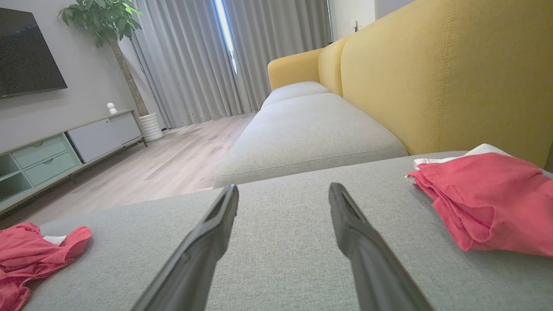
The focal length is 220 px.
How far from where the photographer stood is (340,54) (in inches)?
59.15

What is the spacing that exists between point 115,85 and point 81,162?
1435 mm

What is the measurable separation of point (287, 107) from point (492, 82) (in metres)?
0.860

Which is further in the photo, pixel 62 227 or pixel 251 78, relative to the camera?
pixel 251 78

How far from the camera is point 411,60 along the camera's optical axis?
56.6cm

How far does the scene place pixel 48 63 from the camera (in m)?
2.137

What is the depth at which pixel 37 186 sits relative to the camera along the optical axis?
1.642m

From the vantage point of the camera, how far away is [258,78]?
3537 mm

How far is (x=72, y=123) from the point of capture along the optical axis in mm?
2343

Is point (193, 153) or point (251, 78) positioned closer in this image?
point (193, 153)

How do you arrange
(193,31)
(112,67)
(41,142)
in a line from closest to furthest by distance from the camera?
(41,142)
(112,67)
(193,31)

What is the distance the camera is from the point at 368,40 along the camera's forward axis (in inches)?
36.56

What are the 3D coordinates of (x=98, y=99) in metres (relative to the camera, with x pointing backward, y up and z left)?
(-2.731, 0.679, 2.139)

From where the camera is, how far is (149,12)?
3.311m

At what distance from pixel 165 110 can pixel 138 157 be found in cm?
155.2

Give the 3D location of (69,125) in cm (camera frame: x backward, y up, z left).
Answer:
(-230.9, 30.9, 214.3)

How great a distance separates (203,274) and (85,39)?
374.7 cm

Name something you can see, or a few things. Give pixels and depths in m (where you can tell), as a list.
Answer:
- dark television (21, 50)
- leafy plant (103, 9): 2.561 m
